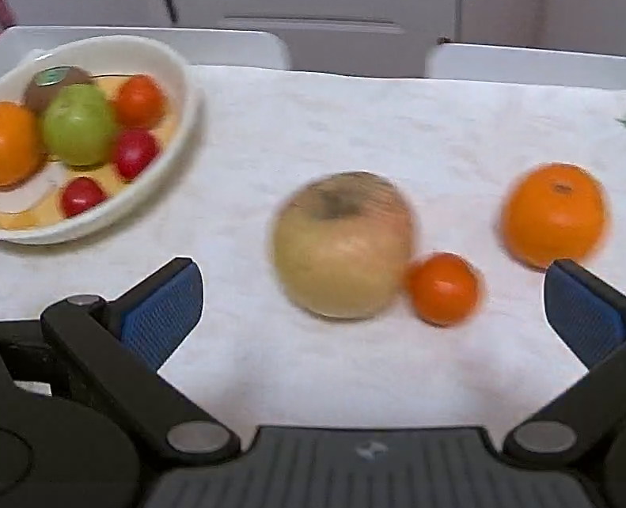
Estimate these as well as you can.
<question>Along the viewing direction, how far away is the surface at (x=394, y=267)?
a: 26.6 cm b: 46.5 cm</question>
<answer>a: 26.6 cm</answer>
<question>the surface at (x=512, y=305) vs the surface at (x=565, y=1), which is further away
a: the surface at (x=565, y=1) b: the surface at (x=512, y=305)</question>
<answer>a: the surface at (x=565, y=1)</answer>
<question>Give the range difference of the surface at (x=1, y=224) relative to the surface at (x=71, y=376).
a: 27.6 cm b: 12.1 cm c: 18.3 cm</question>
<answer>a: 27.6 cm</answer>
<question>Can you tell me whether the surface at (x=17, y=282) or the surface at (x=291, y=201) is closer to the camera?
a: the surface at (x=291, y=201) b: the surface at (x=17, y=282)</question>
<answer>a: the surface at (x=291, y=201)</answer>
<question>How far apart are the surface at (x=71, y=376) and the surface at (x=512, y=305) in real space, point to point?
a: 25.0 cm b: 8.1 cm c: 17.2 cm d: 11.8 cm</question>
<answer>a: 25.0 cm</answer>
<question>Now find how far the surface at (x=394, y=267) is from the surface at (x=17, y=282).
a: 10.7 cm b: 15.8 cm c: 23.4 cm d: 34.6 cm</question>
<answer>c: 23.4 cm</answer>
